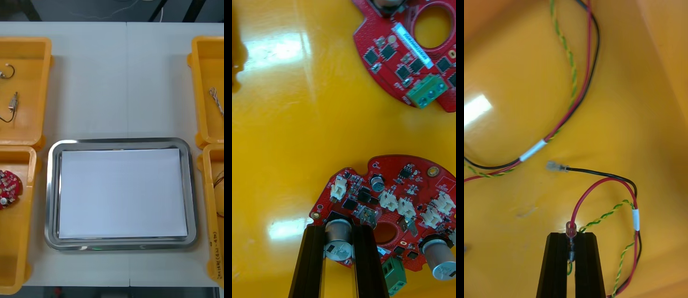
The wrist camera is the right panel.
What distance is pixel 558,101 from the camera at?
Approximately 12.4 cm.

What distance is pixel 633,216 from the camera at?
Approximately 15.2 cm.

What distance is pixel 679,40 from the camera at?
Approximately 10.2 cm.

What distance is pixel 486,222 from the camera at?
Approximately 15.8 cm.

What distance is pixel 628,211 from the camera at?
Approximately 15.2 cm.

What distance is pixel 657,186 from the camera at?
Approximately 14.4 cm.

